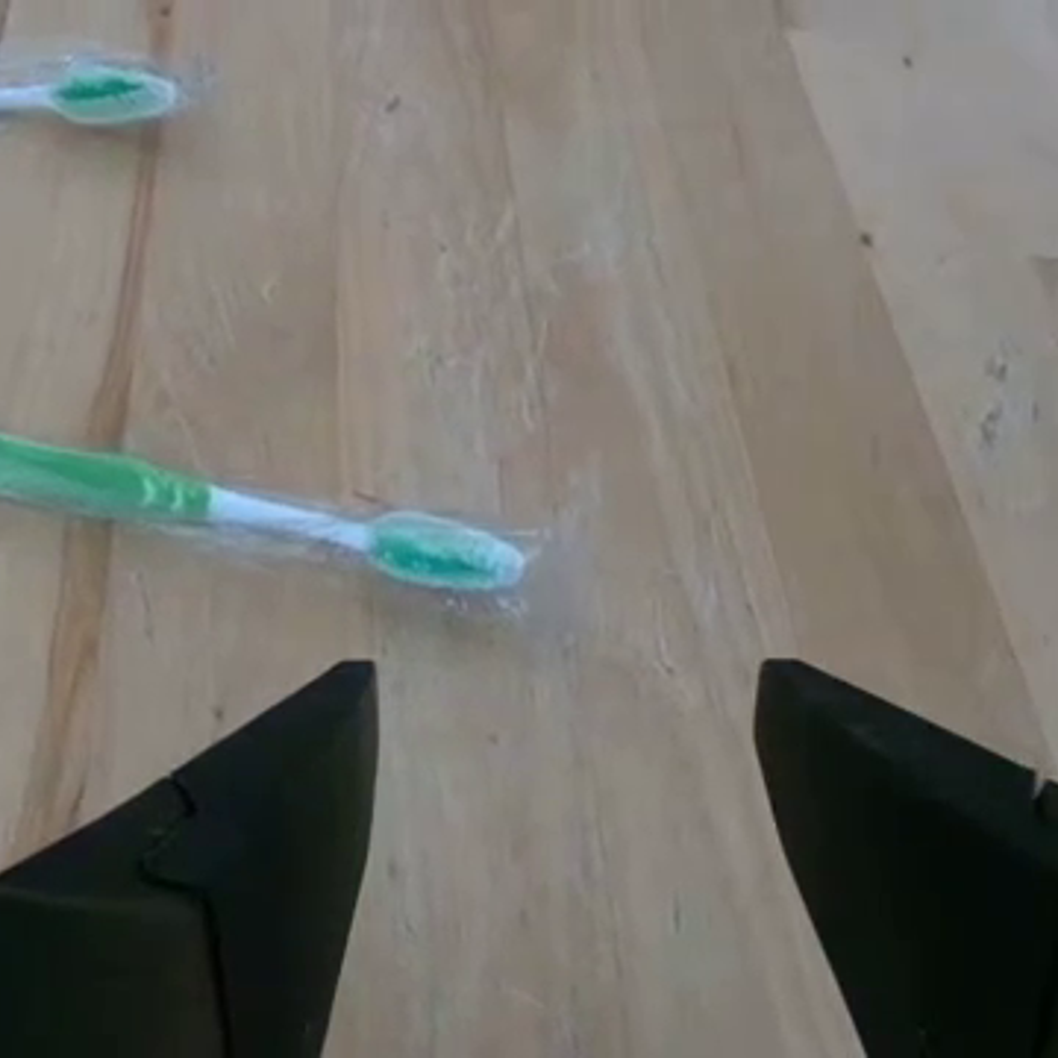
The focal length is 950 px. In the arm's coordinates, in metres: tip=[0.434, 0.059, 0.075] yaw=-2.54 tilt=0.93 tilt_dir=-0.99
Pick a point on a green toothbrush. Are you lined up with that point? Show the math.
Green toothbrush: pixel (92, 474)
Spot straight below the gripper: (518, 854)
Error right in the picture: about -0.088 m
Error up in the picture: about 0.072 m
Picture right, in the arm's axes = (cos(yaw), sin(yaw)) = (cos(-2.54), sin(-2.54)) = (-0.824, -0.566)
Picture up, in the arm's axes = (-sin(yaw), cos(yaw)) = (0.566, -0.824)
Move = error right * picture right + error up * picture up = -0.088 * (-0.824, -0.566) + 0.072 * (0.566, -0.824) = (0.113, -0.010) m
Goal = tip + move = (0.434, 0.059) + (0.113, -0.010) = (0.547, 0.049) m
Length of the move = sqrt(0.113^2 + (-0.010)^2) = 0.113 m
Lined up (within 0.02 m)? 0.113 >= 0.02, so no
